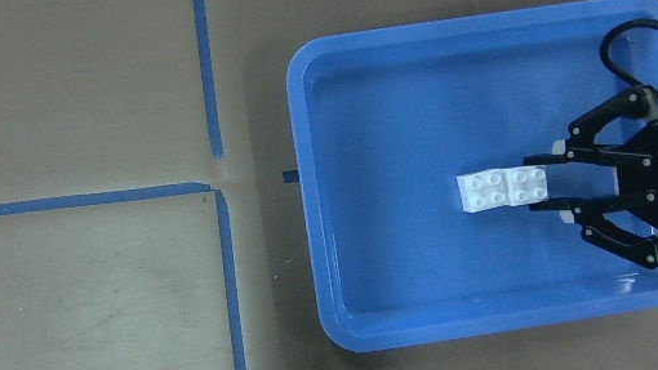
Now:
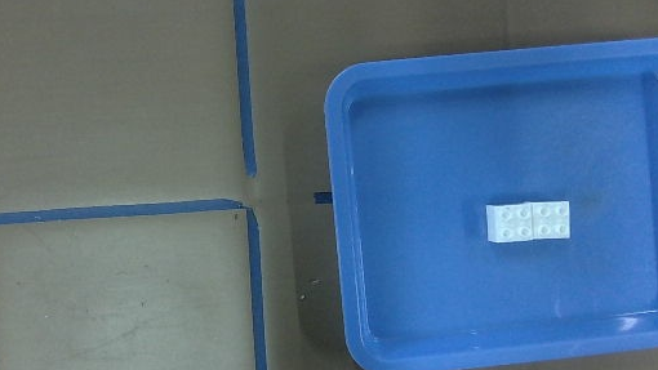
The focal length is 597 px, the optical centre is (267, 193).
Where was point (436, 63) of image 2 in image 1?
[397, 33]
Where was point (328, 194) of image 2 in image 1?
[295, 172]
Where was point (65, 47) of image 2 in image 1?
[23, 37]
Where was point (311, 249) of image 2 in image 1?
[282, 228]
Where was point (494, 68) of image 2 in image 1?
[457, 35]
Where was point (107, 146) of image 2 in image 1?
[71, 135]
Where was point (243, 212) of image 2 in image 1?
[211, 194]
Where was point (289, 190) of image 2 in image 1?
[257, 169]
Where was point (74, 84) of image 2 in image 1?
[34, 74]
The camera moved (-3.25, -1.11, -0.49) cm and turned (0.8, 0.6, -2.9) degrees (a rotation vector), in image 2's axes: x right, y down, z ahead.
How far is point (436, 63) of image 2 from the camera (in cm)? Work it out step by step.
Same point in image 1: (397, 33)
Lens distortion: small
Without the rotation = (397, 33) rotated by (-0.8, -0.6, 2.9) degrees = (398, 49)
Parallax in x = 398 - 436 = -38 px
Pixels from centre = 398 - 267 = 131 px
Depth = (focal length · move right - pixels from centre · move ahead) / parallax = (597 · (-3.25) - 131 · (-0.49)) / (-38) = (-1940.25 - (-64.19)) / (-38) = -1876.06 / (-38) = 49.4 cm
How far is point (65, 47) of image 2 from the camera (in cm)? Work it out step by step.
Same point in image 1: (23, 37)
Lens distortion: small
Without the rotation = (23, 37) rotated by (-0.8, -0.6, 2.9) degrees = (25, 33)
Parallax in x = 25 - 65 = -40 px
Pixels from centre = 25 - 267 = -242 px
Depth = (focal length · move right - pixels from centre · move ahead) / parallax = (597 · (-3.25) - (-242) · (-0.49)) / (-40) = (-1940.25 - 118.58) / (-40) = -2058.83 / (-40) = 51.5 cm
